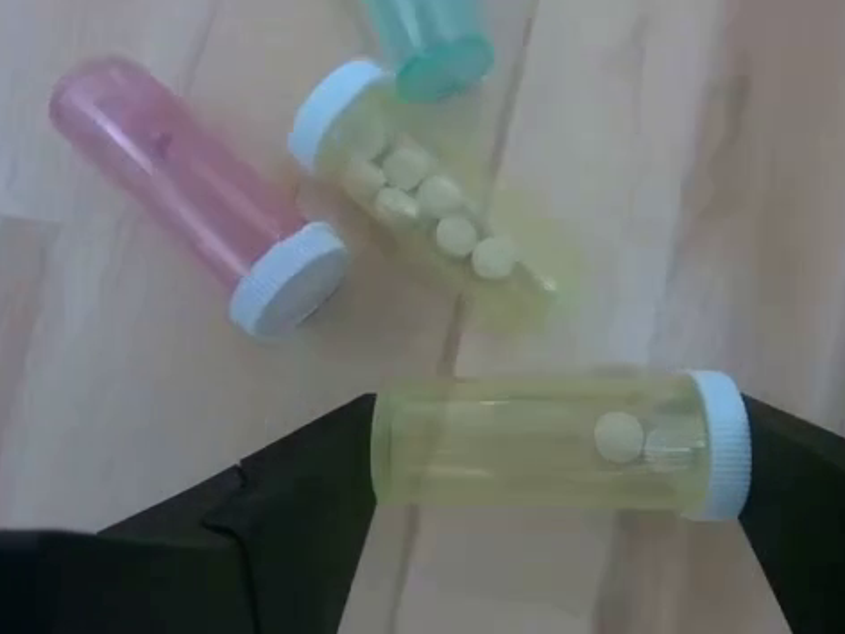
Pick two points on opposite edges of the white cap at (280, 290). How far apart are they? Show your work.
True size ≈ 2.5 cm
Edges: (243, 328), (335, 236)
Size in pixels = √((335 - 243)² + (328 - 236)²) = 130 px
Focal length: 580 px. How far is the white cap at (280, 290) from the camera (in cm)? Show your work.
Distance from the camera = focal length × true size / size in pixels = 580 × 2.5 / 130 = 11.2 cm
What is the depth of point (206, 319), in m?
0.13
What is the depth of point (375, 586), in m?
0.13
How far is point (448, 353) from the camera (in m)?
0.13
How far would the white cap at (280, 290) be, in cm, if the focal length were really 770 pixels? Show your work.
Distance from the camera = focal length × true size / size in pixels = 770 × 2.5 / 130 = 14.8 cm
